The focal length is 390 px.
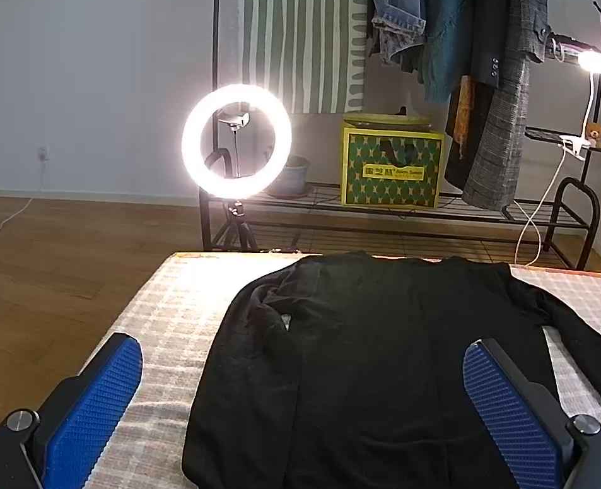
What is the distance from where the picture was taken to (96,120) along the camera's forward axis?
1.76 meters

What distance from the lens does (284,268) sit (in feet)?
2.64

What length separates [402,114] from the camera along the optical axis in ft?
4.34

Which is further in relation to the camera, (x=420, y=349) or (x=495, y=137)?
(x=495, y=137)

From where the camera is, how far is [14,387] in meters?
0.81

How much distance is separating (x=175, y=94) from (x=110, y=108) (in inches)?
15.03

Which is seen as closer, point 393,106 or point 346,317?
point 346,317

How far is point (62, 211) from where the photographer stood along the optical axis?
6.143 feet

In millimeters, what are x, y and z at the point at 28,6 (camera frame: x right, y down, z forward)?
(-1546, -1334, 1490)

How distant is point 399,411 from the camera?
0.47m

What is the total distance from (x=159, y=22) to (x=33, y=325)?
139.6 centimetres

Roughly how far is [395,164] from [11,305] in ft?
4.82

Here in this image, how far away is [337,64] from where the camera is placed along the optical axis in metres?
1.14

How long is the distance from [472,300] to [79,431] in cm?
72.6

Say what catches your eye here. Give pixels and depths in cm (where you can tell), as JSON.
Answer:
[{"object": "pink checked cloth", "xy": [171, 310], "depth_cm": 68.4}, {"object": "lit ring light", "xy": [238, 140]}, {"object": "clip lamp", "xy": [594, 64], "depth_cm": 87.7}, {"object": "yellow box", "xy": [392, 168], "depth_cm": 127.0}, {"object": "black long-sleeved sweater", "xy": [361, 386], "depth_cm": 51.4}]

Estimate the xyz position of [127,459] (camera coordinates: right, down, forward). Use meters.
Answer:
(-0.215, 0.270, 0.398)

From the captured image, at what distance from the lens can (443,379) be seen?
1.699 feet

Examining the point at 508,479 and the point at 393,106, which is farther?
the point at 393,106
